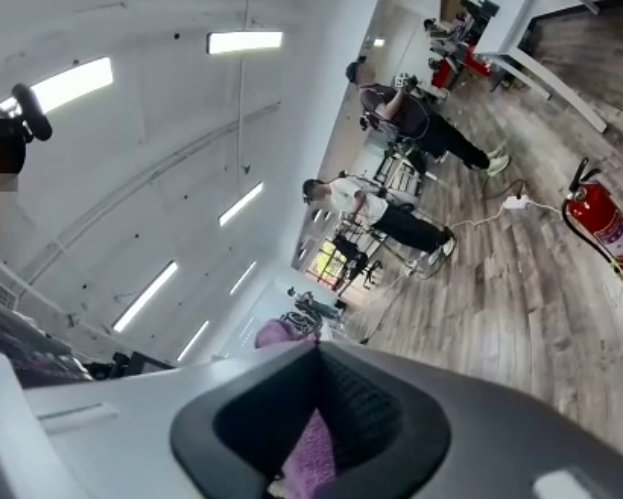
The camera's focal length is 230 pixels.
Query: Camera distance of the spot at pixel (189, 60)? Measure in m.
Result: 1.91
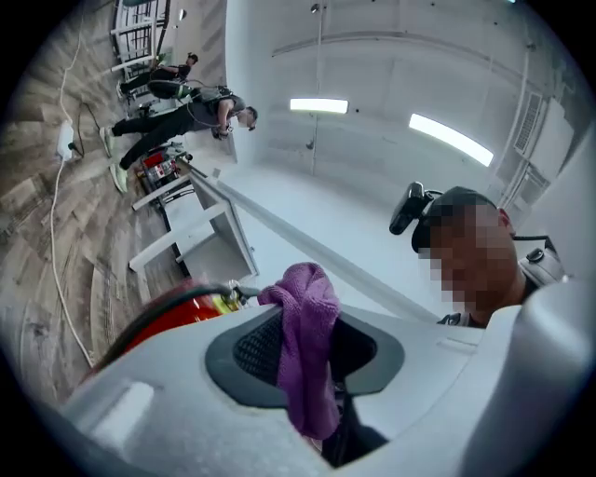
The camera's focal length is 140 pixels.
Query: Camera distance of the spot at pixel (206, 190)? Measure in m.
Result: 0.92
